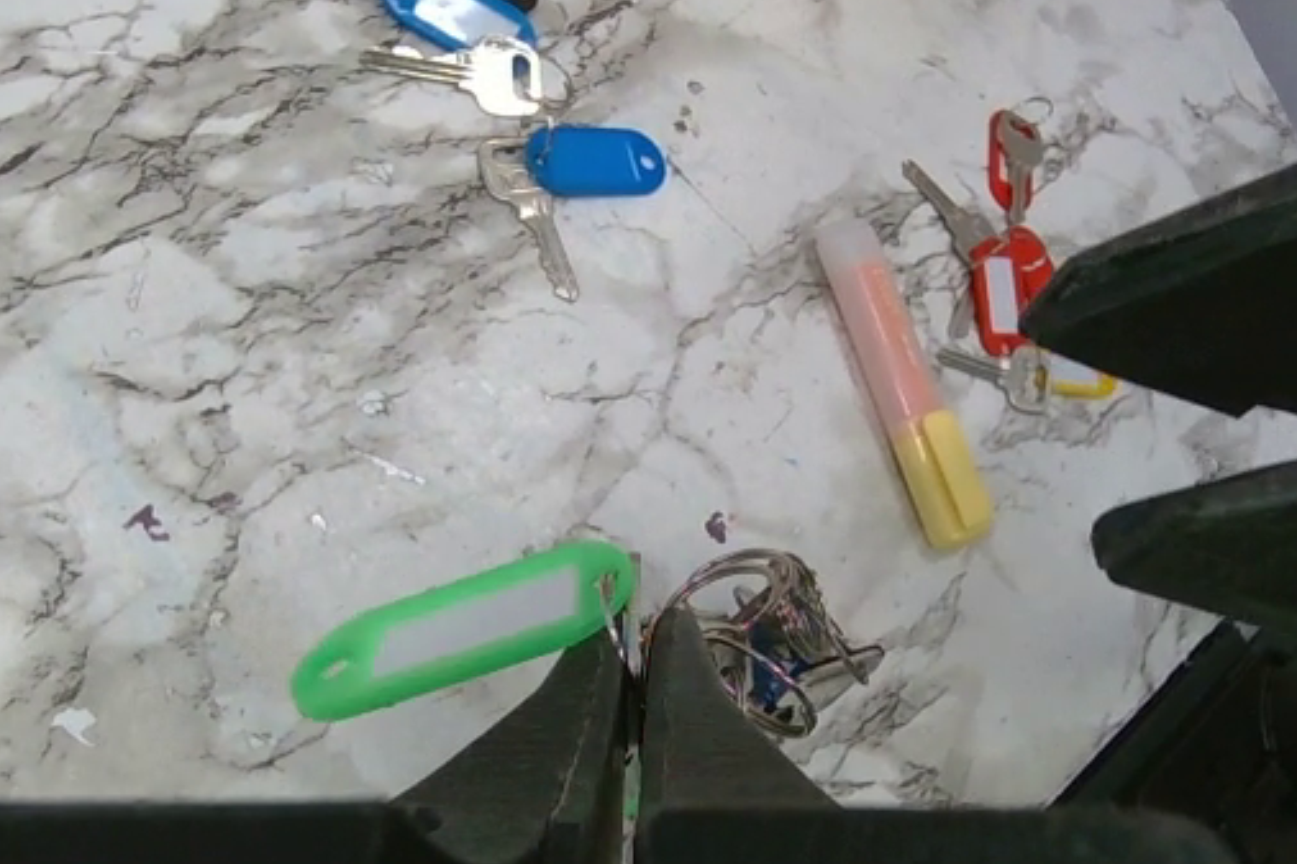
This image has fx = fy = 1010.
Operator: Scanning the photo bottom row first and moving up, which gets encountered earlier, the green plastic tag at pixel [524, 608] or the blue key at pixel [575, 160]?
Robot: The green plastic tag.
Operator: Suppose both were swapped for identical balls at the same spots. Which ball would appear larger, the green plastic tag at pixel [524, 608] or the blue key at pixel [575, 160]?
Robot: The green plastic tag.
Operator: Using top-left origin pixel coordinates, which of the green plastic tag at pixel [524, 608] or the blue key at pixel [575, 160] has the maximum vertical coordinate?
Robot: The green plastic tag.
